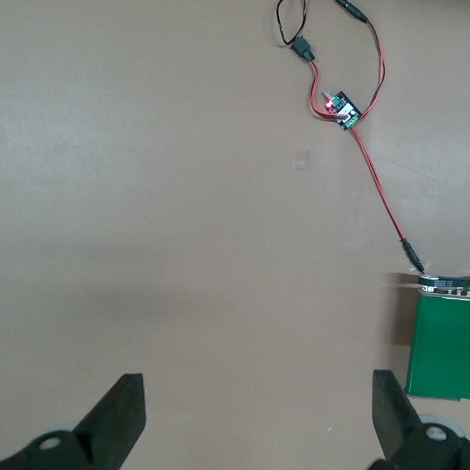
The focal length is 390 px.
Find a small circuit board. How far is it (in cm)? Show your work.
Location: (338, 105)
Opposite edges: (329, 93), (354, 124)
Size in the image = sqrt((354 - 329)^2 + (124 - 93)^2) = 40 px
True size ≈ 6.0 cm
Depth = focal length * true size / size in the image = 390 * 6.0 / 40 = 58.5 cm
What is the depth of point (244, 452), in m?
0.63
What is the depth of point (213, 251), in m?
0.60
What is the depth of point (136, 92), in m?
0.57
